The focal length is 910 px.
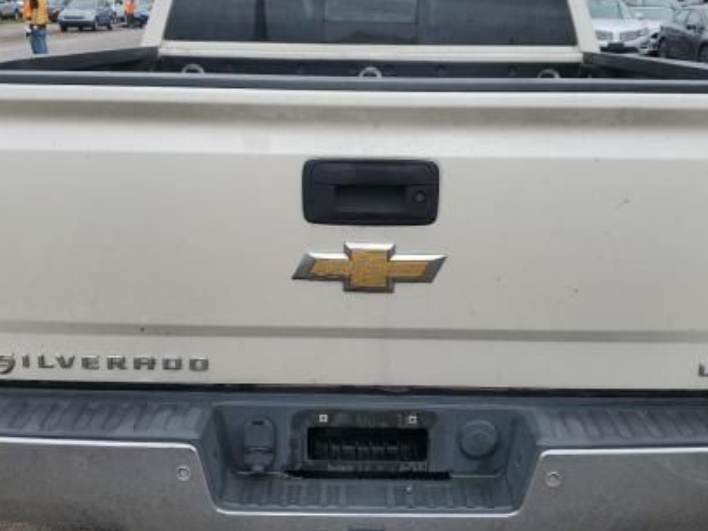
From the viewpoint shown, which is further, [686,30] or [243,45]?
[686,30]

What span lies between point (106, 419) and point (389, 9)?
2556 mm

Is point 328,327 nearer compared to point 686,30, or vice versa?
point 328,327

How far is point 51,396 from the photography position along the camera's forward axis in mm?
2433

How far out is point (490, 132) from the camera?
7.31 ft

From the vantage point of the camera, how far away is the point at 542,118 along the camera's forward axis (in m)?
2.22

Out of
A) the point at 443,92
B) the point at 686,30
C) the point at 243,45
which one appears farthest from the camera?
the point at 686,30

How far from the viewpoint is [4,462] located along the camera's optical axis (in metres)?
2.31

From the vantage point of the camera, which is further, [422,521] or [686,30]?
[686,30]

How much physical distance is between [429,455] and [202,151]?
3.28 ft

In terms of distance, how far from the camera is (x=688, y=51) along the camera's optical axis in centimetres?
2018

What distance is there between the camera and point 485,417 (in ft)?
7.90

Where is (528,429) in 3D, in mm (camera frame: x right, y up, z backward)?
(446, -419, -2343)

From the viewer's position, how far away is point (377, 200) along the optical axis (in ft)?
7.37

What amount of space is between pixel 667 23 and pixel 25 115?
2222 cm

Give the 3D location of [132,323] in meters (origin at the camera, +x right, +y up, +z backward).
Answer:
(-0.57, -0.15, -2.36)

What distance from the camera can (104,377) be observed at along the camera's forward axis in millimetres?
2417

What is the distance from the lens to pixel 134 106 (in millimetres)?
2222

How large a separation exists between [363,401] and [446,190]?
0.61 m

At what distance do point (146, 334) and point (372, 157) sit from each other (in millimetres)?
743

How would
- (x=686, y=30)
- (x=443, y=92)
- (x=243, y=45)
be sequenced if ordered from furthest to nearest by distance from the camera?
(x=686, y=30) → (x=243, y=45) → (x=443, y=92)

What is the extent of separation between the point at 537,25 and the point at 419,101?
2283 mm

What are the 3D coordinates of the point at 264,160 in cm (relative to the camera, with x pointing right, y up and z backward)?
(-22, 25, -221)
